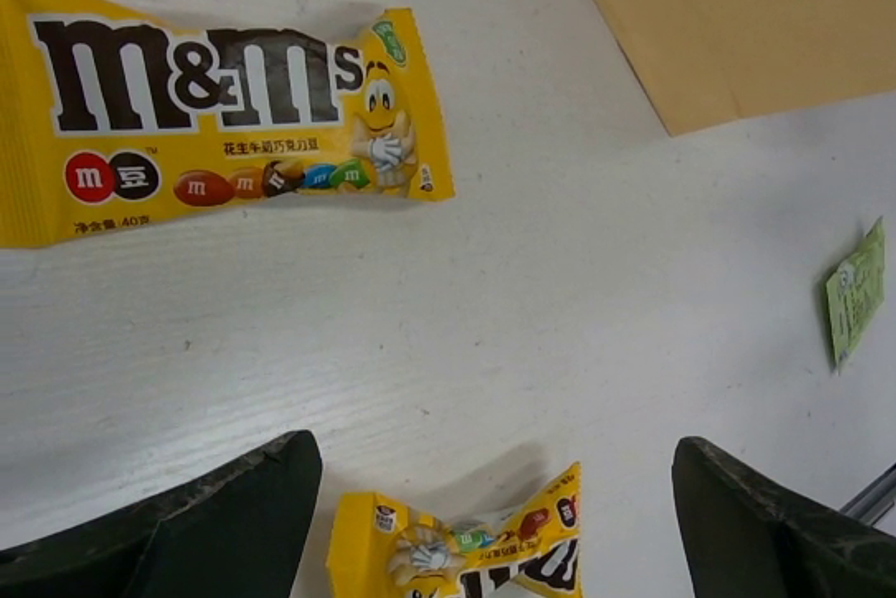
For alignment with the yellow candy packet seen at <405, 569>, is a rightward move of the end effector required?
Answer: no
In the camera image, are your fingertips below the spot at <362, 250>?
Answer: yes
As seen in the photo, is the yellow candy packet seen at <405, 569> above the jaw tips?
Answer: no
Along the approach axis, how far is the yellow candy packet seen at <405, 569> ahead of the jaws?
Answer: 1.0 centimeters
